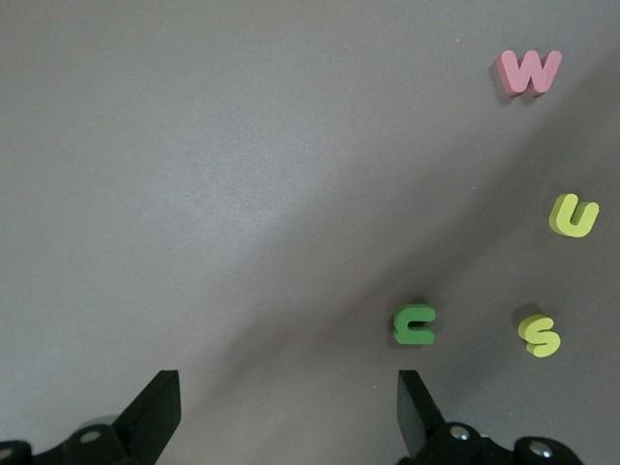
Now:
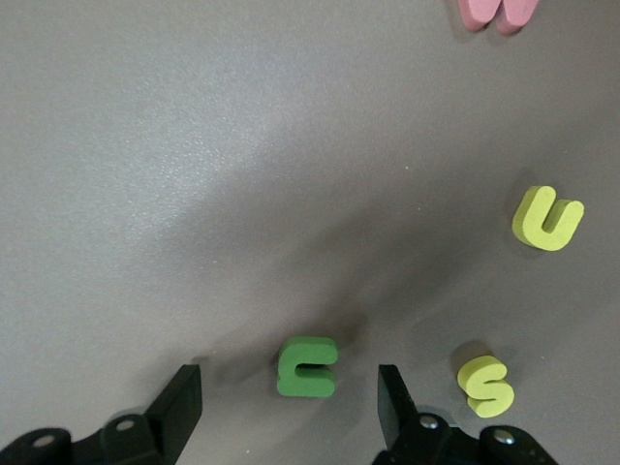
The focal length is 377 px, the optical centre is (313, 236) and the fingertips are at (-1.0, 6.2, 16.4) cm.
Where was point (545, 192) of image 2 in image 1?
[570, 197]
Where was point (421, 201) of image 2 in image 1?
[485, 209]
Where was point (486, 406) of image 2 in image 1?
[540, 348]
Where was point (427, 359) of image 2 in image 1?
[495, 318]
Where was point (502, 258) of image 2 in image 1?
[544, 244]
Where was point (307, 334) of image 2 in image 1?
[412, 301]
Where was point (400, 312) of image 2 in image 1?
[475, 285]
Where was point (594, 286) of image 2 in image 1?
[613, 261]
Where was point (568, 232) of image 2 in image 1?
[589, 223]
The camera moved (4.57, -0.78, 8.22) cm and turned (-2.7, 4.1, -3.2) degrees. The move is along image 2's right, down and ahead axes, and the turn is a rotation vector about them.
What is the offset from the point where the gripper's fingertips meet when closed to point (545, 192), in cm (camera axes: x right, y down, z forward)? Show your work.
Same point in image 1: (570, 197)
Lens distortion: small
Corrected for the turn = (570, 197) rotated by (2.7, -4.1, 3.2) degrees = (536, 194)
Shift in x = 536 − 545 = -9 px, too small to triangulate
Depth by eye ≈ 15.0 cm
Right of the camera ≈ 9.4 cm
Down from the camera ≈ -1.8 cm
Offset = (right, down, depth) − fingertips = (9.4, -1.8, 15.0) − (-1.0, 6.2, 16.4) = (10.4, -8.0, -1.4) cm
Between the fingers? no
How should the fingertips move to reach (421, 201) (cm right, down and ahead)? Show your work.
Same point in image 1: (485, 209)
Lens distortion: small
Corrected for the turn = (485, 209) rotated by (2.7, -4.1, 3.2) degrees = (456, 201)
Shift in x = 456 − 421 = 35 px
Pixels from centre = 456 − 313 = 143 px
Depth = (focal length × move right − pixels from centre × move ahead) / shift = (377 × 4.57 − 143 × 8.22) / 35 = (1722.89 − 1175.46) / 35 = 547.43 / 35 = 15.6 cm
Right of the camera = (x − centre x) × depth / focal length = (421 − 313) × 15.6 / 377 = 4.5 cm
Down from the camera = (y − centre y) × depth / focal length = (201 − 236) × 15.6 / 377 = -1.4 cm
Offset = (right, down, depth) − fingertips = (4.5, -1.4, 15.6) − (-1.0, 6.2, 16.4) = (5.5, -7.6, -0.8) cm
Between the fingers? no
